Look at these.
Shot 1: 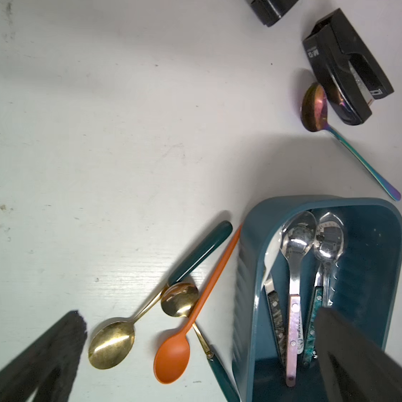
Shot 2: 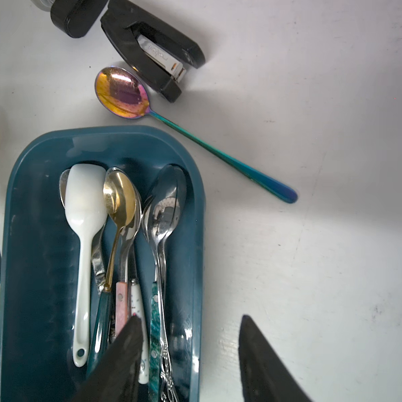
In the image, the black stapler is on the left.
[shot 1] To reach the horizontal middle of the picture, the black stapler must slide left.
